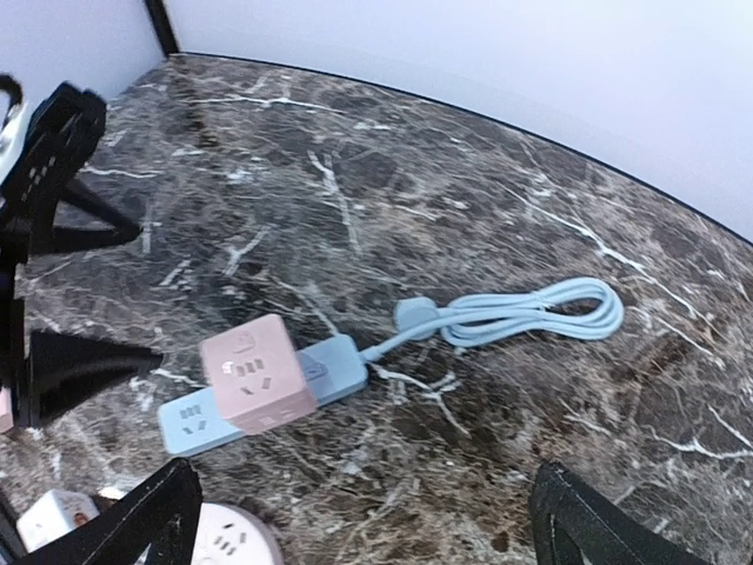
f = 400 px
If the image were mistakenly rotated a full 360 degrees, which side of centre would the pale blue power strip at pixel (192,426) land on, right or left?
left
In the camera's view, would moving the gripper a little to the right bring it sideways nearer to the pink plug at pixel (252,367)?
no
